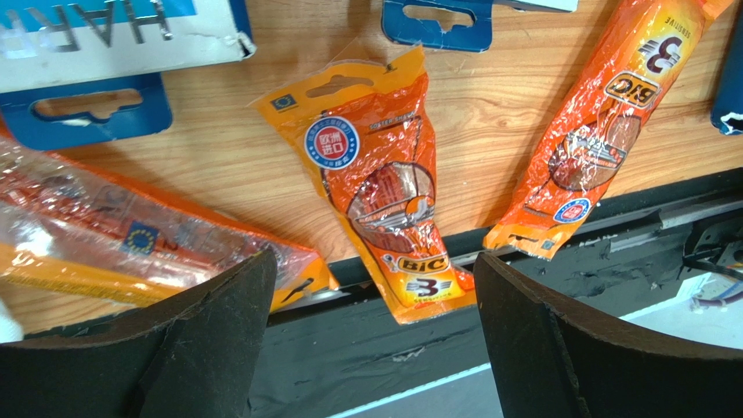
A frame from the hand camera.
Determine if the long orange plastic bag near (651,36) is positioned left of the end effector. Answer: no
